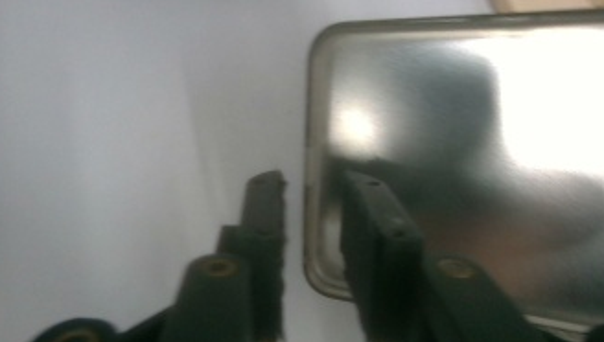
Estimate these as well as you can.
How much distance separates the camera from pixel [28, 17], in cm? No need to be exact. about 18 cm
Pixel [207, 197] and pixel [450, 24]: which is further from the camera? pixel [207, 197]
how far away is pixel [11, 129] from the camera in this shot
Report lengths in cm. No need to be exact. about 16 cm
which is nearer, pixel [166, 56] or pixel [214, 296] pixel [214, 296]
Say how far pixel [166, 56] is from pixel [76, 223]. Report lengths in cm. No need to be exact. about 9 cm
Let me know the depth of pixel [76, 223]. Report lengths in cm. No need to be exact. about 16 cm
